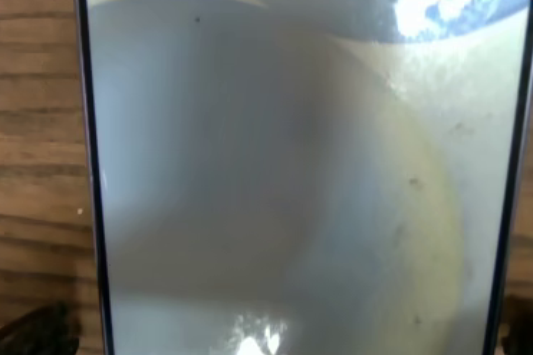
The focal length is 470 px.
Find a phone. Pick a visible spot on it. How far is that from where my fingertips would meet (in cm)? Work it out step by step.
Where the fingertips would meet: at (276, 334), depth ~ 9.5 cm
Phone: at (311, 40), depth ~ 8.4 cm
Ahead = object depth - fingertip depth = 8.4 - 9.5 = -1.1 cm
Right of the fingertips ~ 0.6 cm
Down from the fingertips ~ -5.7 cm
Straight-line distance = sqrt(ahead**2 + right**2 + down**2) = sqrt((-1.1)**2 + 0.6**2 + (-5.7)**2) = 5.8 cm
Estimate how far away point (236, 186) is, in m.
0.091
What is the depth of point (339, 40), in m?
0.084
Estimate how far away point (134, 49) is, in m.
0.085
